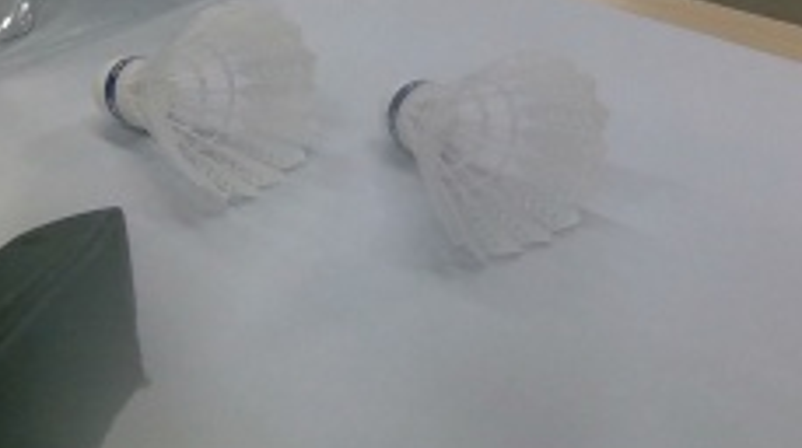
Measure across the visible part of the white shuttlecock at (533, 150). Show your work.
Real size ≈ 5.9 cm
Opposite edges: (423, 178), (600, 133)
Size in pixels = √((600 − 423)² + (178 − 133)²) = 183 px
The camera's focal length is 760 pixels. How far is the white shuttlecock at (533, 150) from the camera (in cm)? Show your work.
Distance = focal length × real size / size in pixels = 760 × 5.9 / 183 = 24.5 cm
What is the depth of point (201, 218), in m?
0.241
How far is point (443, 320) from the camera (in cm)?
20.8
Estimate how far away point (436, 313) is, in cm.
21.0
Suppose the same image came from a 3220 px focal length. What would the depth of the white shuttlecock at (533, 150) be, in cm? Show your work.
Distance = focal length × real size / size in pixels = 3220 × 5.9 / 183 = 103.8 cm
